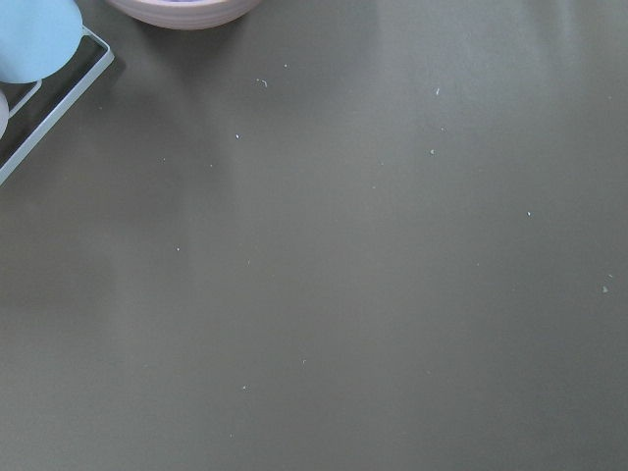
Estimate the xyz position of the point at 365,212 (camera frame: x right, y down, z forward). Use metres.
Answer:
(0.046, -0.023, 0.416)

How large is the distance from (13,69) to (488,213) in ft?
1.29

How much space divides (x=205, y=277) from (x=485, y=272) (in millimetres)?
257

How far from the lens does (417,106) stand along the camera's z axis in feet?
1.42

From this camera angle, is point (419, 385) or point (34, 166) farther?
point (419, 385)

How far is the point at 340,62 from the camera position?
1.390 ft

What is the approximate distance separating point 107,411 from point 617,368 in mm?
471

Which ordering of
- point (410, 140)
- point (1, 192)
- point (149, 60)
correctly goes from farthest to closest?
point (410, 140) > point (149, 60) > point (1, 192)

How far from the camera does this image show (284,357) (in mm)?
392

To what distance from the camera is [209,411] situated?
0.38 m

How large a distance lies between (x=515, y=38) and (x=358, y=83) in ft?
0.57

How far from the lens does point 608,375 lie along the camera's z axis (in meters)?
0.45

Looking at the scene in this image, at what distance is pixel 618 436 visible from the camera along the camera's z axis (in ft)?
1.45

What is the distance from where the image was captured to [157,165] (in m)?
0.39

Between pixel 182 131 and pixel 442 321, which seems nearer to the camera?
pixel 182 131

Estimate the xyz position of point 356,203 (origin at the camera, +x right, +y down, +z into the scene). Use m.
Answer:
(0.038, -0.031, 0.415)

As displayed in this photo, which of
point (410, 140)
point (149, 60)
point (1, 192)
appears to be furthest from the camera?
point (410, 140)

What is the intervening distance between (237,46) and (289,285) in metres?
0.22

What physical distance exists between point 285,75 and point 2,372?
338 mm

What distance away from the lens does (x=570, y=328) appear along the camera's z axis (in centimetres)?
44.2

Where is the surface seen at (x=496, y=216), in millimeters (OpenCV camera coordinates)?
(174, -21, 438)

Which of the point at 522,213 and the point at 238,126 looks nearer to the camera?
the point at 238,126

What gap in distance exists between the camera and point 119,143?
38.3 cm
